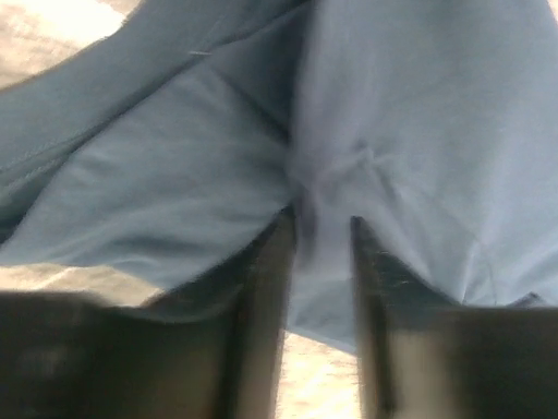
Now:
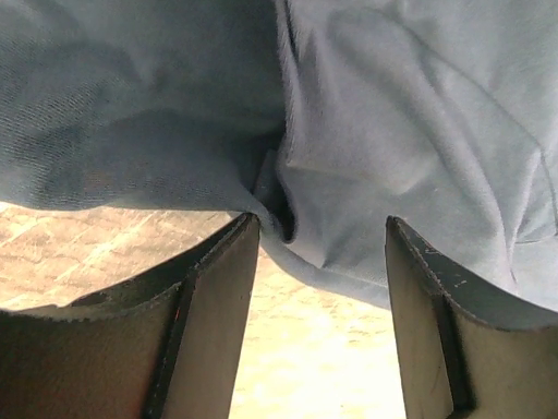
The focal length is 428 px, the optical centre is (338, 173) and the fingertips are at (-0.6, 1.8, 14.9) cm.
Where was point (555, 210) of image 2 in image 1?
[493, 285]
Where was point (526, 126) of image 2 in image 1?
[465, 225]
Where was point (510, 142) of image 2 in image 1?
[453, 236]
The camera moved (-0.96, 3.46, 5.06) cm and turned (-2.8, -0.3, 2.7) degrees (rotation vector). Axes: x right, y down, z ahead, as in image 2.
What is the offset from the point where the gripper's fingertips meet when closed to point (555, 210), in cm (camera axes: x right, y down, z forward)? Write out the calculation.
Match in image 1: (493, 285)
Lens distortion: small
Without the rotation = (493, 285) rotated by (2.8, 0.3, -2.7) degrees = (498, 256)
Disparity in x = 498 − 555 = -57 px
Pixels from centre = 498 − 338 = 160 px
Depth = (focal length × move right − pixels from centre × move ahead) ÷ disparity = (428 × (-0.96) − 160 × 5.06) ÷ (-57) = (-410.88 − 809.6) ÷ (-57) = -1220.48 ÷ (-57) = 21.4 cm
Right of the camera = (x − centre x) × depth ÷ focal length = (555 − 338) × 21.4 ÷ 428 = 10.8 cm
Down from the camera = (y − centre y) × depth ÷ focal length = (210 − 173) × 21.4 ÷ 428 = 1.8 cm
Offset = (right, down, depth) − fingertips = (10.8, 1.8, 21.4) − (-0.6, 1.8, 14.9) = (11.4, 0.0, 6.5) cm
Between the fingers? no
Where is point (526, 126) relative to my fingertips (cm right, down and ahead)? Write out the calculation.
Match in image 1: (465, 225)
Lens distortion: small
Without the rotation = (465, 225) rotated by (2.8, 0.3, -2.7) degrees = (469, 198)
Disparity in y = 198 − 126 = 72 px
Pixels from centre = 198 − 173 = 25 px
Depth = (focal length × move down − pixels from centre × move ahead) ÷ disparity = (428 × 3.46 − 25 × 5.06) ÷ 72 = (1480.88 − 126.5) ÷ 72 = 1354.38 ÷ 72 = 18.8 cm
Right of the camera = (x − centre x) × depth ÷ focal length = (526 − 338) × 18.8 ÷ 428 = 8.3 cm
Down from the camera = (y − centre y) × depth ÷ focal length = (126 − 173) × 18.8 ÷ 428 = -2.1 cm
Offset = (right, down, depth) − fingertips = (8.3, -2.1, 18.8) − (-0.6, 1.8, 14.9) = (8.9, -3.9, 3.9) cm
Between the fingers? no
